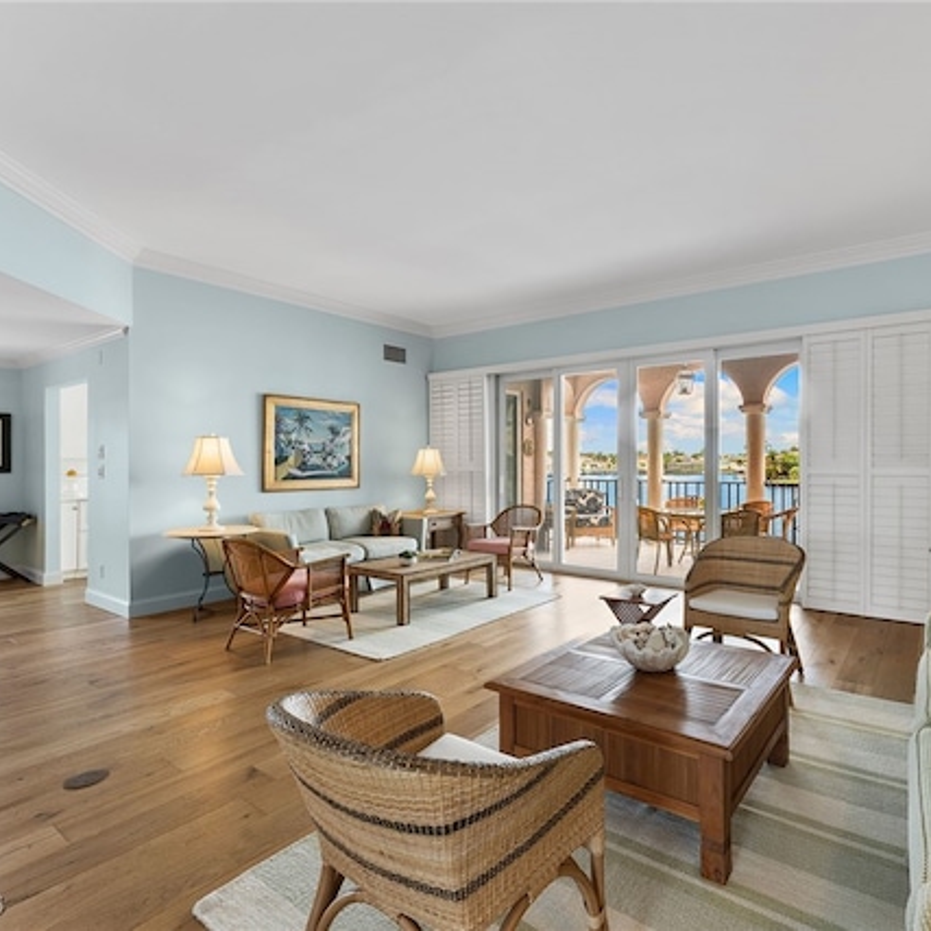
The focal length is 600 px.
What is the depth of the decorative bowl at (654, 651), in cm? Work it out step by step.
Edges: (609, 638), (689, 638)
Real size ~ 30.3 cm
Apparent size = 689 - 609 = 80 px
Depth = focal length * real size / apparent size = 600 * 30.3 / 80 = 227.2 cm
